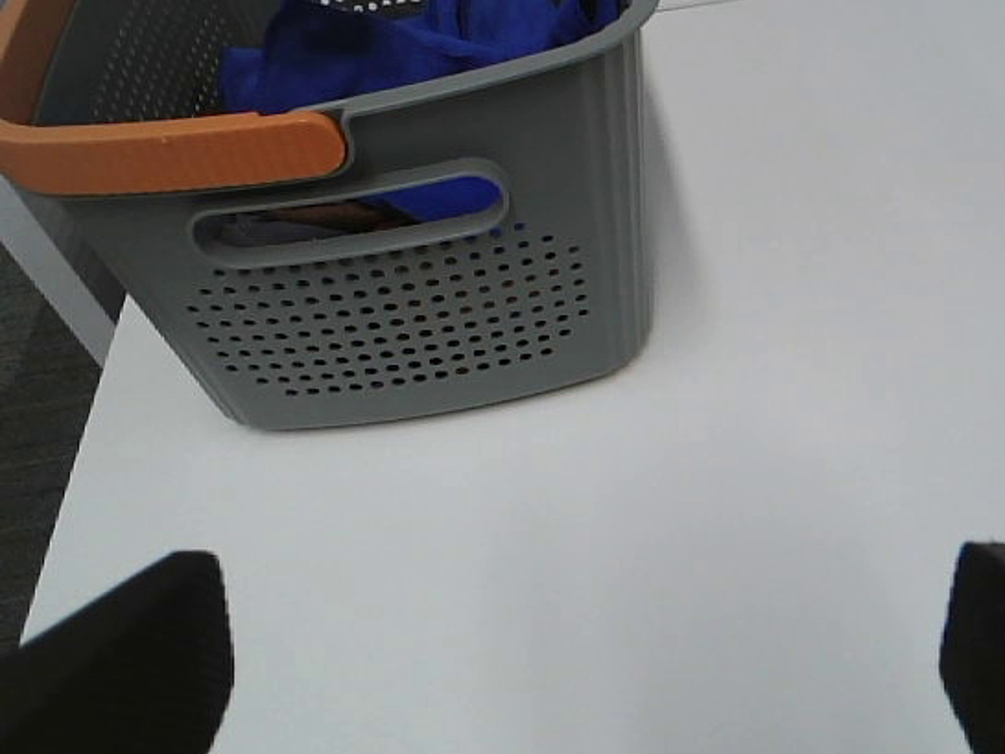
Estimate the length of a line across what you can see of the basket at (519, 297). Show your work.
Real size: about 22.4 cm
Edge pixels: (59, 200), (642, 200)
Size in pixels = 642 - 59 = 583 px
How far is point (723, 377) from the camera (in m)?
0.461
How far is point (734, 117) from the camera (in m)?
0.598
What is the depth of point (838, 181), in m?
0.548
